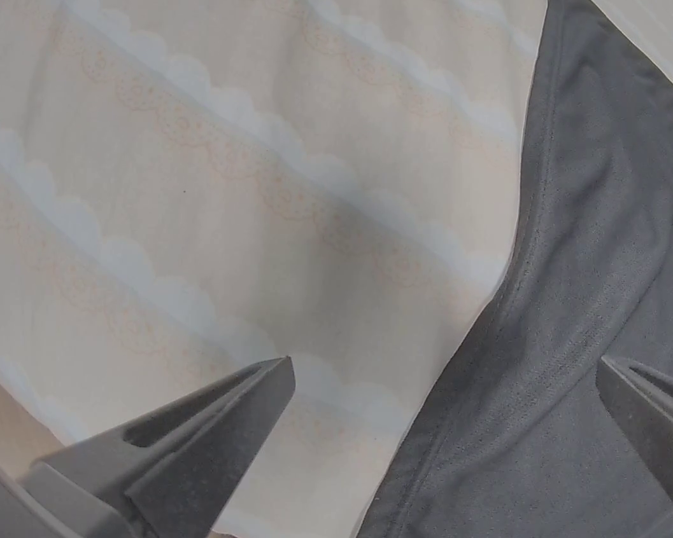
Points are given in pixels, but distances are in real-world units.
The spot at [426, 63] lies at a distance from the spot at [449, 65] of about 0.5 inches.
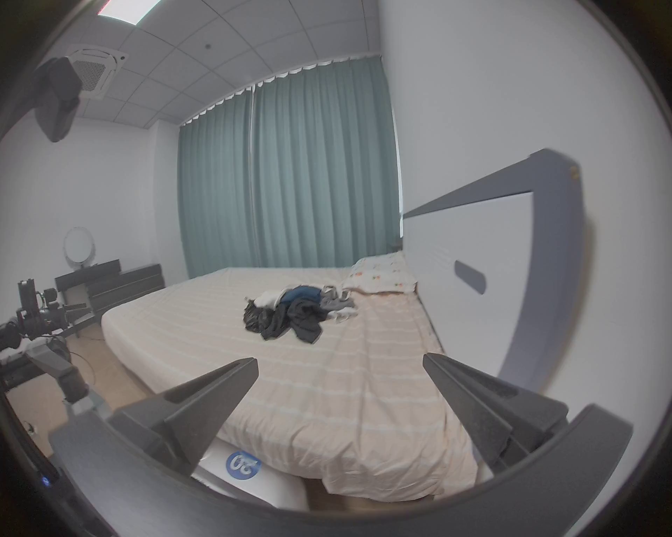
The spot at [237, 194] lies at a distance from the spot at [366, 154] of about 65.5 inches.
